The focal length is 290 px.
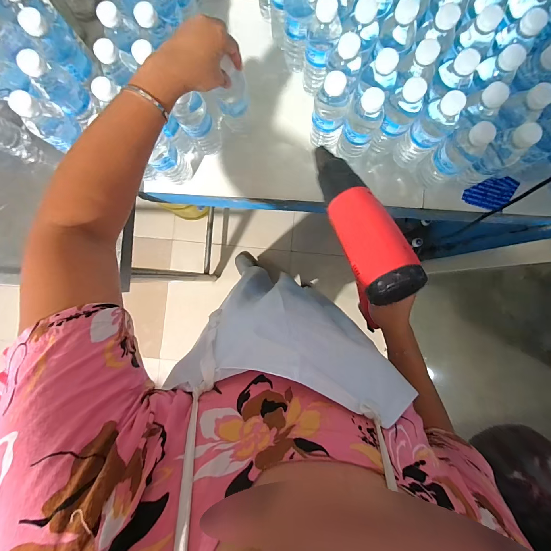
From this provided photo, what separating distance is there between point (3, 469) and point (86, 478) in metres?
0.047

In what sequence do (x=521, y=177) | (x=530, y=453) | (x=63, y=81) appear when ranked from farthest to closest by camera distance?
1. (x=530, y=453)
2. (x=521, y=177)
3. (x=63, y=81)

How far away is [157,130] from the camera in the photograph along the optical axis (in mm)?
324

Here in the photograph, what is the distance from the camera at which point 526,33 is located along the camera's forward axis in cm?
40.6

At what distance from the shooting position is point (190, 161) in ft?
1.945

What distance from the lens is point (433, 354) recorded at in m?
1.662

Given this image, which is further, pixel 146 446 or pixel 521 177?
pixel 521 177

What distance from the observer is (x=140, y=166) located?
325mm

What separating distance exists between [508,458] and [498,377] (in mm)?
342

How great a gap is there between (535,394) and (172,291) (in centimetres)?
172.9

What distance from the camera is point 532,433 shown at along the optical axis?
1.223 meters

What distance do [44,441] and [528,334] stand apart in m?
1.841

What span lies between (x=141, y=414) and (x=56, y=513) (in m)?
0.061

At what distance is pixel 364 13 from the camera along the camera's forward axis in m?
0.429

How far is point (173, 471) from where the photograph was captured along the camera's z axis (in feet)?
0.614

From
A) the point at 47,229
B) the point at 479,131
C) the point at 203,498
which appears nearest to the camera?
the point at 203,498

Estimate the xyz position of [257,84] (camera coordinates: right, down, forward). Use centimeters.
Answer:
(-3.7, -39.0, 58.5)

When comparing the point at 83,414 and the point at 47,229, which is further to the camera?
the point at 47,229

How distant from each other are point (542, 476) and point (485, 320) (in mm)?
650

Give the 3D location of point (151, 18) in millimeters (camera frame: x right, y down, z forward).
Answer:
(-189, -392, 438)

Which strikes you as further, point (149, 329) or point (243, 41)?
point (149, 329)

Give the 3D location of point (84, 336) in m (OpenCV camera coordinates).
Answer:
(-0.146, 0.047, 0.218)

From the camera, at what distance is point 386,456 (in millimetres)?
230
